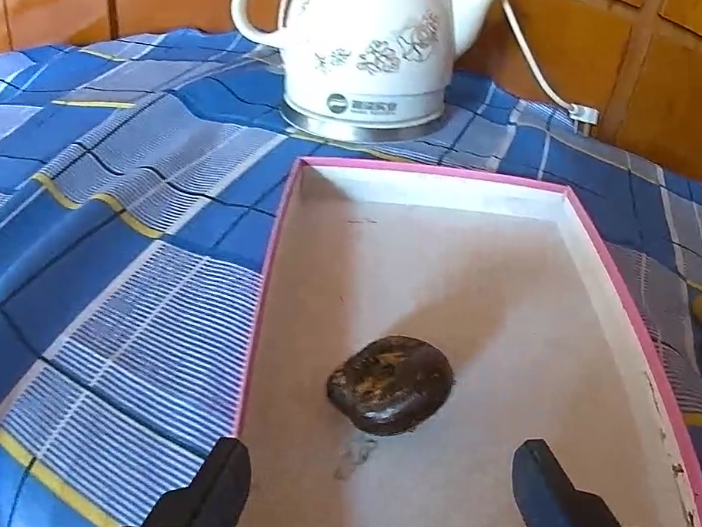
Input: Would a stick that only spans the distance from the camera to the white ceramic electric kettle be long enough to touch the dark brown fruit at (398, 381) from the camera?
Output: yes
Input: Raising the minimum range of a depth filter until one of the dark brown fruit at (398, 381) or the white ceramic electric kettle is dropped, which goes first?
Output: the dark brown fruit
